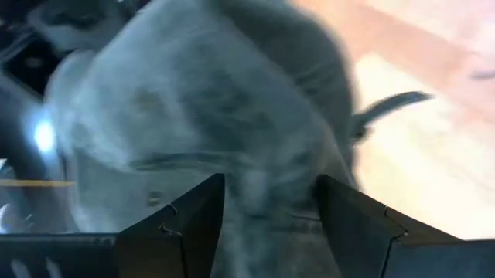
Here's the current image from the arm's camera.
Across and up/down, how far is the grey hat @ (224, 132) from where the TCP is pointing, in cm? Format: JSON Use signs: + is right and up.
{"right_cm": -2.1, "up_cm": 2.2}

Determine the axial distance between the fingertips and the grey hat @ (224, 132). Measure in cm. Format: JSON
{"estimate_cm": 0.7}

